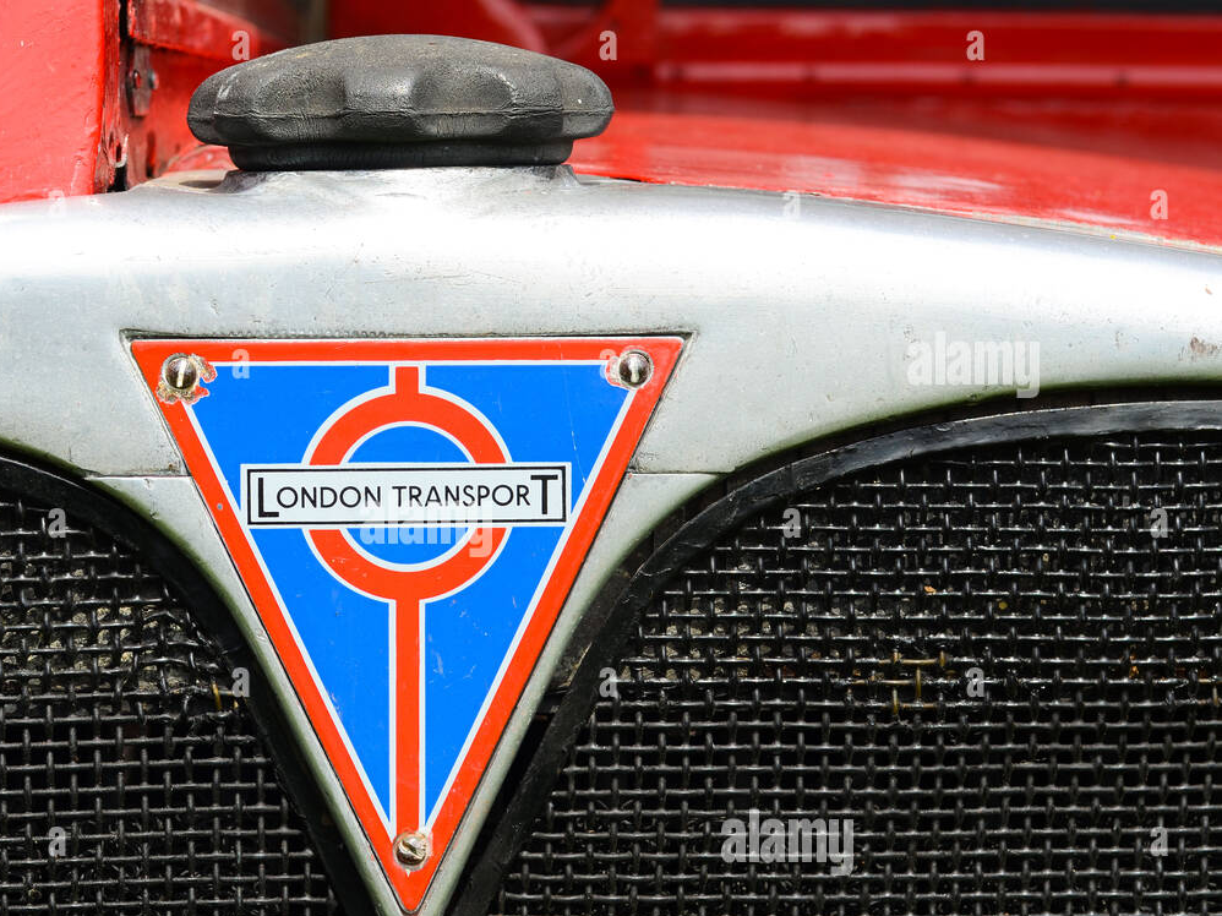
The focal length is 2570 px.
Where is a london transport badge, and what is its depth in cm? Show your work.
Position in the image: (405, 536)
Edge pixels: (405, 341), (415, 909)
Size in pixels = sqrt((415 - 405)**2 + (909 - 341)**2) = 568 px
True size ~ 14.5 cm
Depth = focal length * true size / size in pixels = 2570 * 14.5 / 568 = 65.6 cm
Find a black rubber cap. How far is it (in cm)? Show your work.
Position in the image: (399, 107)
Edge pixels: (189, 110), (612, 104)
Size in pixels = sqrt((612 - 189)**2 + (110 - 104)**2) = 423 px
True size ~ 10.9 cm
Depth = focal length * true size / size in pixels = 2570 * 10.9 / 423 = 66.2 cm
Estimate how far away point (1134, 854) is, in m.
0.691
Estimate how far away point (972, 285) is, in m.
0.648
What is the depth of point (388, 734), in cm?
67.3
